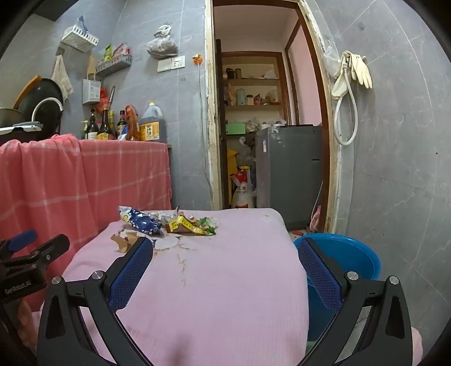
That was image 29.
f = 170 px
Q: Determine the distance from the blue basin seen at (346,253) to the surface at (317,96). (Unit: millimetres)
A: 1363 mm.
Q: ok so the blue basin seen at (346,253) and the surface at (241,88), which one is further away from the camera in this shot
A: The surface at (241,88).
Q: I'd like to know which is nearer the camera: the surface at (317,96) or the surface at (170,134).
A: The surface at (170,134).
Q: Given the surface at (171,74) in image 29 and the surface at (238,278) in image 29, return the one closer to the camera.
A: The surface at (238,278) in image 29.
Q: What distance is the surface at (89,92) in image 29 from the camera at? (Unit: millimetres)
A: 670 mm.
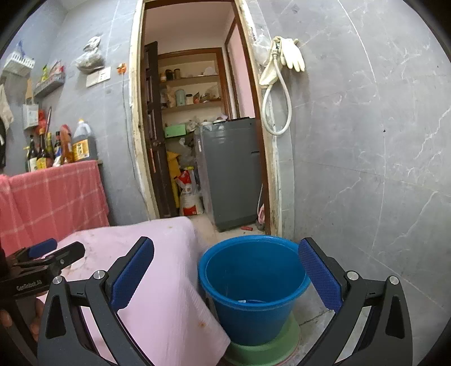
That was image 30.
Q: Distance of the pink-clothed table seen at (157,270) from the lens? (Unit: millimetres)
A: 251 mm.
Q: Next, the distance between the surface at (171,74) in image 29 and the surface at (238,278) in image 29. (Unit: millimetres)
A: 1031 mm.
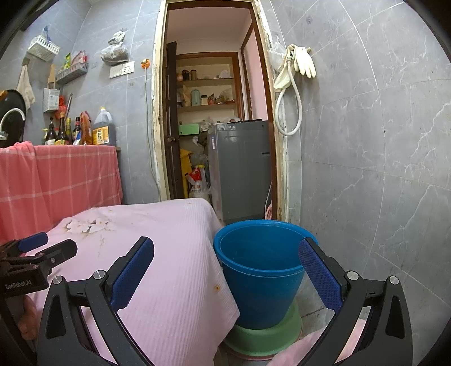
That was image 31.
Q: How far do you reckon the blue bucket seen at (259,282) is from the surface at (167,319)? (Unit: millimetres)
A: 221 mm.
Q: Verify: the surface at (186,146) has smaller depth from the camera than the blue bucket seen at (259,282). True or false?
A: False.
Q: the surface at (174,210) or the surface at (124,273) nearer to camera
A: The surface at (124,273).
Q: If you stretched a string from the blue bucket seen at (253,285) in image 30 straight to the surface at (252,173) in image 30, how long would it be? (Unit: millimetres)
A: 937 mm.
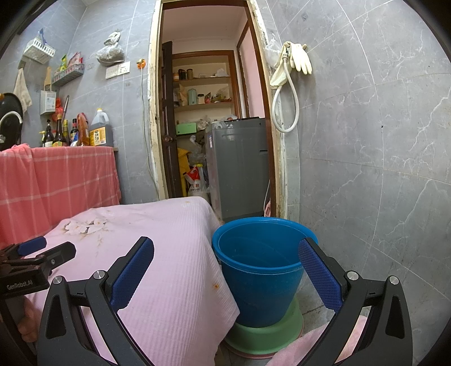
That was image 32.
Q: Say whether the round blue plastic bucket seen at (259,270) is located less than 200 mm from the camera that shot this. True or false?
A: False.
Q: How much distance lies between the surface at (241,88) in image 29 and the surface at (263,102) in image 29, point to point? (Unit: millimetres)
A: 357 mm.
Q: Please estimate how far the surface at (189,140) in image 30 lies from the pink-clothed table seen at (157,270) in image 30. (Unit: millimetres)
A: 1664 mm.
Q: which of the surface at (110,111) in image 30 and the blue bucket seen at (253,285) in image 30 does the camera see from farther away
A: The surface at (110,111) in image 30.
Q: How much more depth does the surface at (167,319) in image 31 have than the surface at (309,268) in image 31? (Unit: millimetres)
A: 45 mm.
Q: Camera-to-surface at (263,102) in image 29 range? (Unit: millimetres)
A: 1989 mm.
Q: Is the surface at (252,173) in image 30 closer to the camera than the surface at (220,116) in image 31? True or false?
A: True.
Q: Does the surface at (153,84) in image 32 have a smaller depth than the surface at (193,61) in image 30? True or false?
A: True.
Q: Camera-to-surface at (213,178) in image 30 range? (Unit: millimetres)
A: 1275 mm.
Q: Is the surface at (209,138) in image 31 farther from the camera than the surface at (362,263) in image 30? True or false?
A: True.
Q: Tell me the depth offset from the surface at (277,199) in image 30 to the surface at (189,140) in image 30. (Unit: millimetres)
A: 761 mm.
